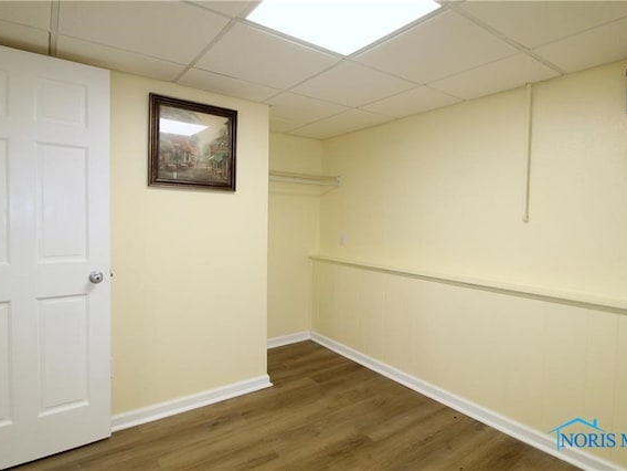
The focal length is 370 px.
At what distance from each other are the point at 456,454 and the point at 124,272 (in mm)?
2384

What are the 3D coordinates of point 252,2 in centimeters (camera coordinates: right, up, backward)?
(-26, 101, -159)

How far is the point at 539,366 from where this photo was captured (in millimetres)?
2308

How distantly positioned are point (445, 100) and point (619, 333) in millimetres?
1874

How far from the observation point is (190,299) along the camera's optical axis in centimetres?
270

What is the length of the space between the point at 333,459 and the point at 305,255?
7.86ft

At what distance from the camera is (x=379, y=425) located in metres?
2.51

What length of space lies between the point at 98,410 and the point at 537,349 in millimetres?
2768

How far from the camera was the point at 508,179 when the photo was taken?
253 cm

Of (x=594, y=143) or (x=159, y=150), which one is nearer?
(x=594, y=143)

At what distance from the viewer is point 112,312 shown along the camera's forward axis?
7.90 feet

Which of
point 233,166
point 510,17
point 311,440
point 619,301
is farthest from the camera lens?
point 233,166

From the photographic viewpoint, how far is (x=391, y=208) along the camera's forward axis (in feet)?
11.3

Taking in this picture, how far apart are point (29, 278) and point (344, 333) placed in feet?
8.94

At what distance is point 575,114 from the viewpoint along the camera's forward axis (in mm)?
2205

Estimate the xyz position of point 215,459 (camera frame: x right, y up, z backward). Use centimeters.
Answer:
(-57, -130, -214)

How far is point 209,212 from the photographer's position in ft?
9.03

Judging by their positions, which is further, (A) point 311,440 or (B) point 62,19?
(A) point 311,440

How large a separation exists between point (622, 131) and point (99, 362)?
3.34 meters

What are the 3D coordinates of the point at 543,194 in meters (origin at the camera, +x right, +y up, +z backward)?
(1.49, 0.27, -2.35)

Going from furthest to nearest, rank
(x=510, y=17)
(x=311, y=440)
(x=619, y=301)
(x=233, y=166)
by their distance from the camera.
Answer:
(x=233, y=166)
(x=311, y=440)
(x=619, y=301)
(x=510, y=17)

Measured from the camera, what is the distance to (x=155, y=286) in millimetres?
2558

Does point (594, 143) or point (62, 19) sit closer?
point (62, 19)
